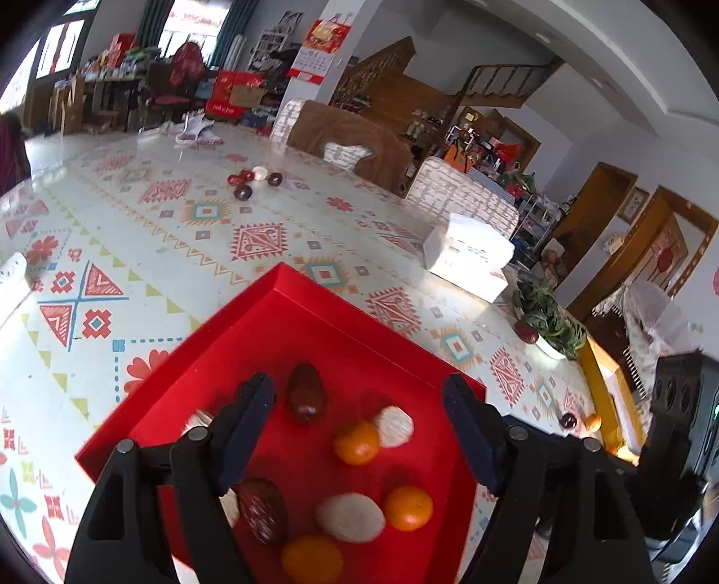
object width the red date: 2.8 cm.
farther object (the red tray | the tangerine): The red tray.
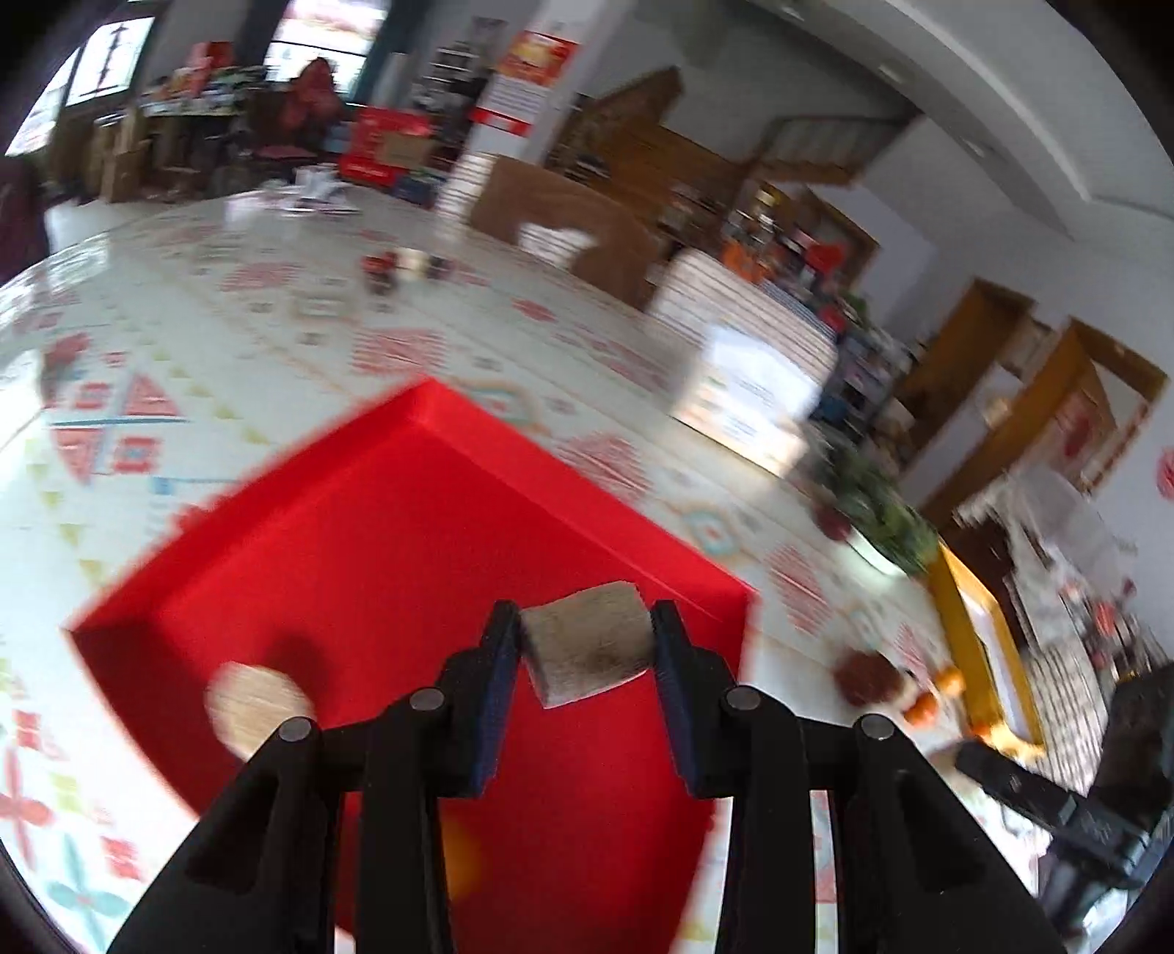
object width the tan block: 3.2 cm.
farther object (the tan block | the red tray): The red tray.
